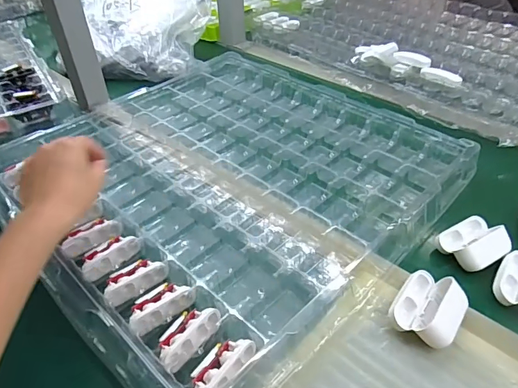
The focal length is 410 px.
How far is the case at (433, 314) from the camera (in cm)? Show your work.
Edge pixels: (453, 277), (421, 340)
Actual size ≈ 6.1 cm
Size in the image = √((453 − 421)² + (340 − 277)²) = 71 px
Distance from the camera = focal length × actual size ÷ size in the image = 410 × 6.1 ÷ 71 = 35.2 cm
